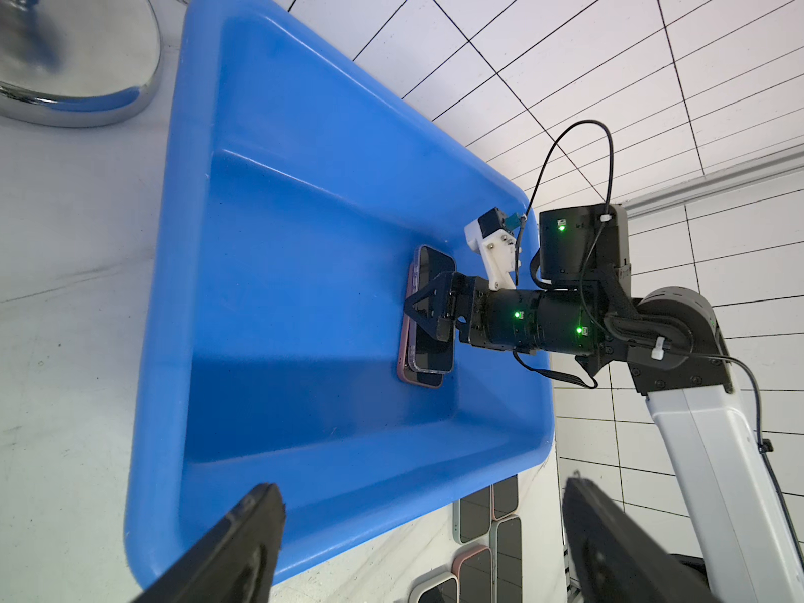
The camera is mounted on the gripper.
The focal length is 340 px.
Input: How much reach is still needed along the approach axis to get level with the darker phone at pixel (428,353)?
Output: 28.1 cm
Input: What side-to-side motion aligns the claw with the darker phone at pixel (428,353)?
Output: Right: 2.4 cm
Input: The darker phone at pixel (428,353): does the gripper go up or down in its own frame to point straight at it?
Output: Down
